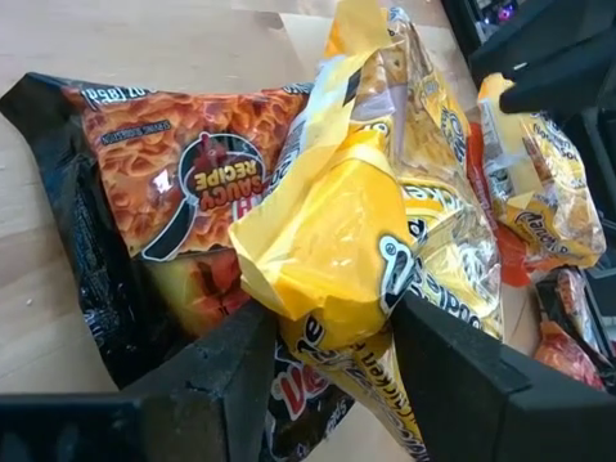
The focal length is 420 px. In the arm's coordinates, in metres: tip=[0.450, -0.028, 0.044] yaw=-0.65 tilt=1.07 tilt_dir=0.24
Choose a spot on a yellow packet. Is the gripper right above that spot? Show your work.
Yellow packet: at (377, 245)
Where the gripper would land: (335, 308)
Gap right in the picture ≈ -0.012 m (measured parallel to the ground, though from here the point appears right of the landing spot)
Gap up in the picture ≈ 0.009 m
Picture right, in the arm's axes = (cos(yaw), sin(yaw)) = (cos(-0.65), sin(-0.65)) = (0.796, -0.605)
Picture up, in the arm's axes = (-sin(yaw), cos(yaw)) = (0.605, 0.796)
Move = gap right × picture right + gap up × picture up = -0.012 × (0.796, -0.605) + 0.009 × (0.605, 0.796) = (-0.004, 0.014) m
Goal = tip + move = (0.450, -0.028) + (-0.004, 0.014) = (0.446, -0.014) m
Distance to move = √((-0.004)² + 0.014²) = 0.015 m
Lined up (within 0.02 m)? 0.015 < 0.02, so yes
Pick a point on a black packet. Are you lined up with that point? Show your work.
Black packet: at (166, 205)
Where the gripper would land: (335, 308)
Gap right in the picture ≈ -0.041 m
Gap up in the picture ≈ 0.021 m
Picture right, in the arm's axes = (cos(yaw), sin(yaw)) = (cos(-0.65), sin(-0.65)) = (0.796, -0.605)
Picture up, in the arm's axes = (-sin(yaw), cos(yaw)) = (0.605, 0.796)
Move = gap right × picture right + gap up × picture up = -0.041 × (0.796, -0.605) + 0.021 × (0.605, 0.796) = (-0.020, 0.042) m
Goal = tip + move = (0.450, -0.028) + (-0.020, 0.042) = (0.430, 0.014) m
Distance to move = √((-0.020)² + 0.042²) = 0.047 m
Lined up (within 0.02 m)? 0.047 ≥ 0.02, so no
